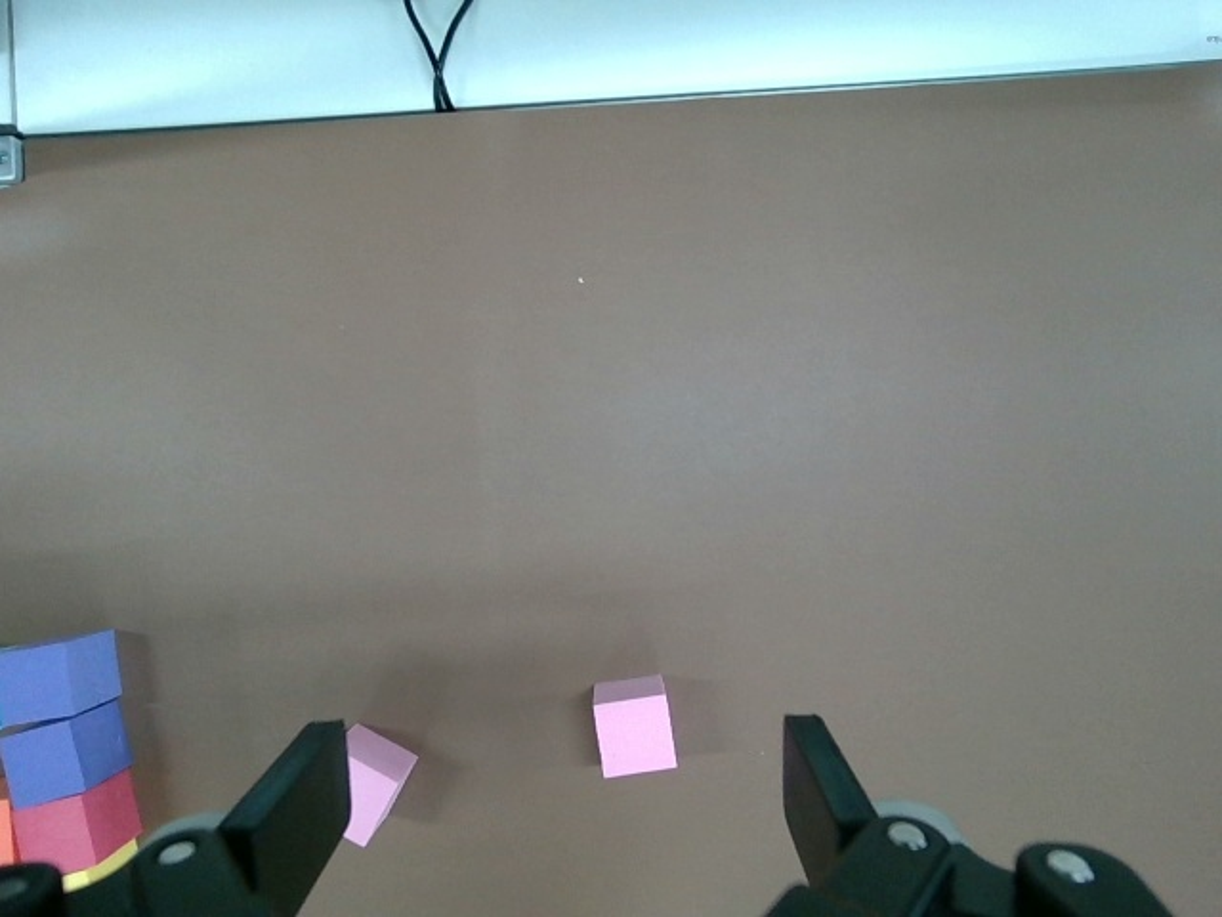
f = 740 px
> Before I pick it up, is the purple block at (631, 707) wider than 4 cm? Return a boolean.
true
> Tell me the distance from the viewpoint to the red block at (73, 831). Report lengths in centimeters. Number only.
60.4
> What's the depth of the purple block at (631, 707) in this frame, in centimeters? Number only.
59.7
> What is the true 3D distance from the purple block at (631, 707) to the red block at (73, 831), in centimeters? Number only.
47.1
